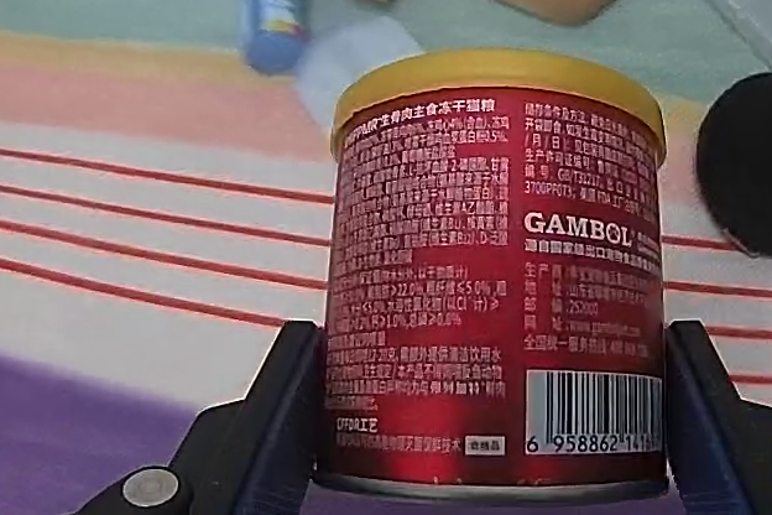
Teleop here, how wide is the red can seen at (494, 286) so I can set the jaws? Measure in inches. It's about 1.9 in across.
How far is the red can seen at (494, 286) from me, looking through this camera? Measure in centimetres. That's 9.4 cm.
